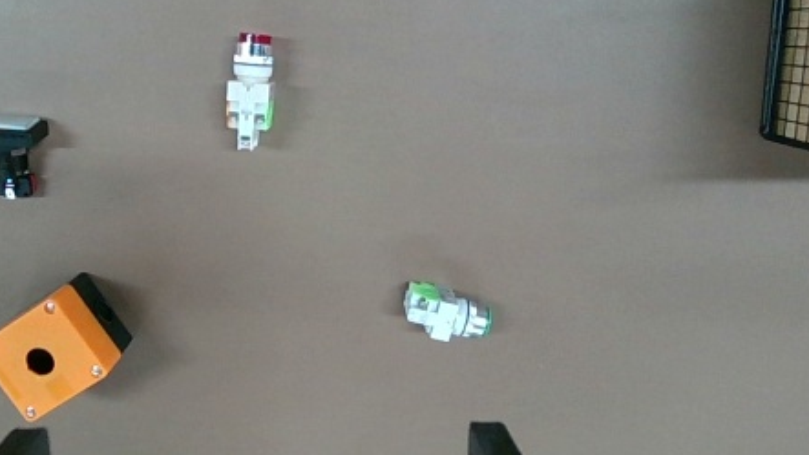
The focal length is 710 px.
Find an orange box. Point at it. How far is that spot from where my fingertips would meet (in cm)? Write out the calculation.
Where the fingertips would meet: pixel (264, 442), depth ≈ 16.4 cm
Orange box: pixel (61, 348), depth ≈ 51.8 cm
Ahead = object depth - fingertip depth = 51.8 - 16.4 = 35.4 cm
Right of the fingertips ≈ -17.1 cm
Down from the fingertips ≈ 6.5 cm
Straight-line distance = √(ahead² + right² + down²) = √(35.4² + (-17.1)² + 6.5²) = 39.8 cm
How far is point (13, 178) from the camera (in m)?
0.543
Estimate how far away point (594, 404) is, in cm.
56.9
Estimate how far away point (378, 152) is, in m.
0.540
